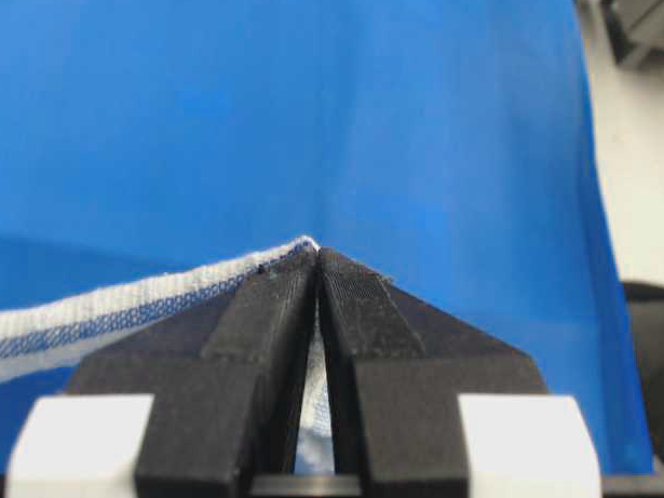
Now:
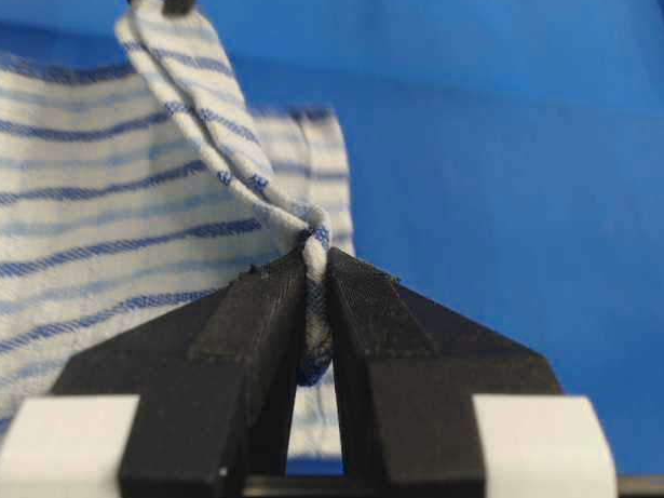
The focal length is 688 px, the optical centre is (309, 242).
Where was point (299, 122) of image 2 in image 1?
hidden
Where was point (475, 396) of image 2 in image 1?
on the gripper
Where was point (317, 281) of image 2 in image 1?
moved
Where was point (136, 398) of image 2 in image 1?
on the gripper
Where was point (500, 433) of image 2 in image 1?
on the gripper
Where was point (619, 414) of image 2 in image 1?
out of view
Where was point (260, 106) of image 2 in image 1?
hidden
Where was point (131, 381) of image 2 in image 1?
on the gripper
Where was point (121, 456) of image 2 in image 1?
on the gripper
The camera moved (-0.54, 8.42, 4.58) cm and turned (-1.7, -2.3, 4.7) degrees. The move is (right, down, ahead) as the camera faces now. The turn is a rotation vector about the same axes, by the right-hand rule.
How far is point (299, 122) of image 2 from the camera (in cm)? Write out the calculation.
Match in image 1: hidden, so can't triangulate
Depth by eye ~ 27.2 cm
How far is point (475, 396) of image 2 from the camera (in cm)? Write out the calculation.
Match in image 1: it moves with the camera, so can't triangulate
Depth by eye ~ 7.7 cm
